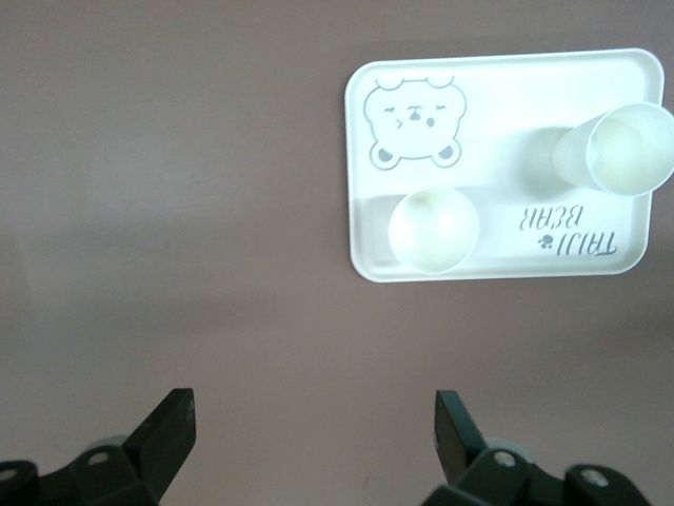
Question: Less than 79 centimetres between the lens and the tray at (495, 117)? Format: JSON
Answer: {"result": true}

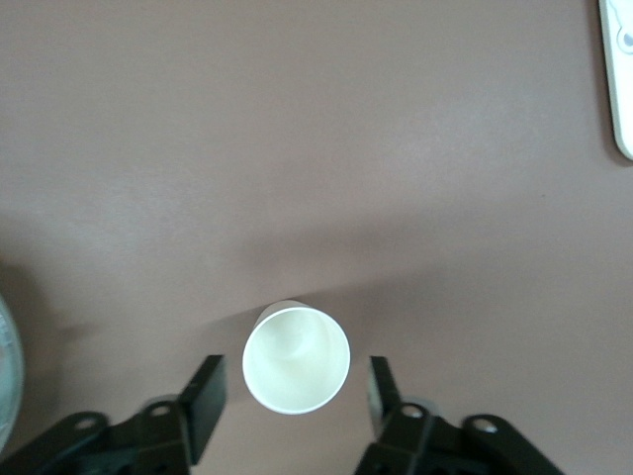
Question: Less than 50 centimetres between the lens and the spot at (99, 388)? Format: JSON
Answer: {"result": true}

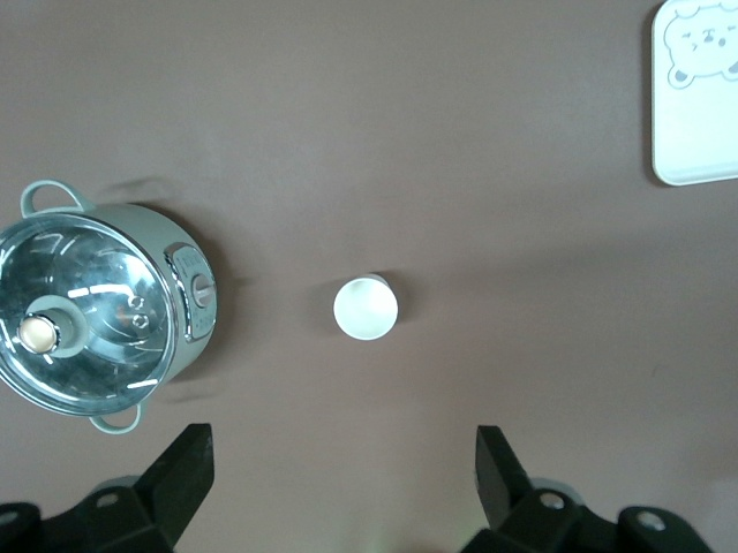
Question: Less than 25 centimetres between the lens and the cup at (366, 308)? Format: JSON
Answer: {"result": false}

